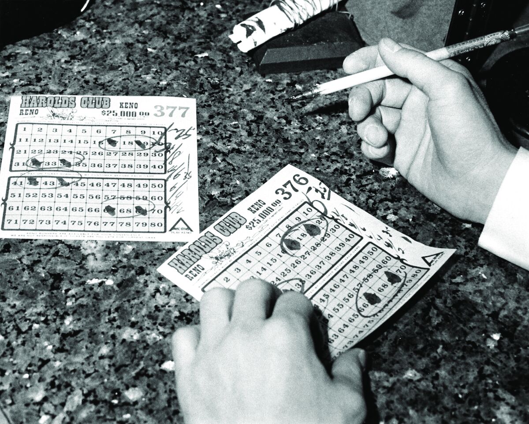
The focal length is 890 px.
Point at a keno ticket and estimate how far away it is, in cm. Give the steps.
Location: (310, 256)
Edges: (185, 245), (431, 275)
Size in pixels = √((431 − 185)² + (275 − 245)²) = 248 px
Actual size ≈ 15.5 cm
Depth = focal length × actual size ÷ size in pixels = 890 × 15.5 ÷ 248 = 55.6 cm
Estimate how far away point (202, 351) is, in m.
0.50
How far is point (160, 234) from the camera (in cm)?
56.9
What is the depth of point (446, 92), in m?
0.58
